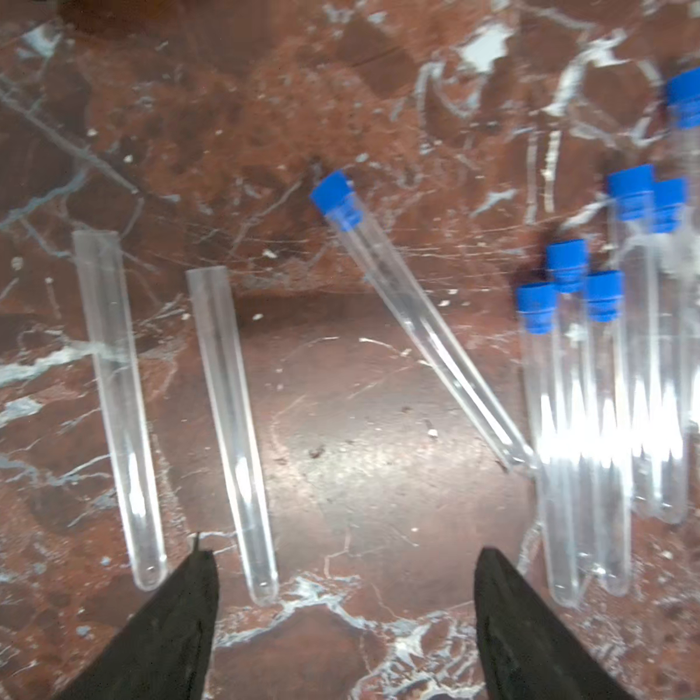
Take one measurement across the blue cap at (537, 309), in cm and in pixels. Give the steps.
Physical size ≈ 2.1 cm
Opposite edges: (535, 283), (539, 334)
Size in pixels = √((539 - 535)² + (334 - 283)²) = 51 px
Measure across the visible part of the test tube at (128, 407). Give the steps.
Physical size ≈ 1.8 cm
Opposite edges: (101, 412), (144, 405)
Size in pixels = √((144 - 101)² + (412 - 405)²) = 44 px
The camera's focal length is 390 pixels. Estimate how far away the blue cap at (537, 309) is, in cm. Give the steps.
Distance from the camera = focal length · physical size / size in pixels = 390 · 2.1 / 51 = 16.1 cm
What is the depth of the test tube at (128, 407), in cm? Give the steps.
Distance from the camera = focal length · physical size / size in pixels = 390 · 1.8 / 44 = 16.0 cm
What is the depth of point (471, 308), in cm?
18.1
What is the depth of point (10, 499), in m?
0.176
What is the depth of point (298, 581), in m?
0.198
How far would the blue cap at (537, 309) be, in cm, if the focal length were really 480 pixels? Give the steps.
Distance from the camera = focal length · physical size / size in pixels = 480 · 2.1 / 51 = 19.8 cm
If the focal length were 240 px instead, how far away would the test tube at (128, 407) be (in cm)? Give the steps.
Distance from the camera = focal length · physical size / size in pixels = 240 · 1.8 / 44 = 9.8 cm
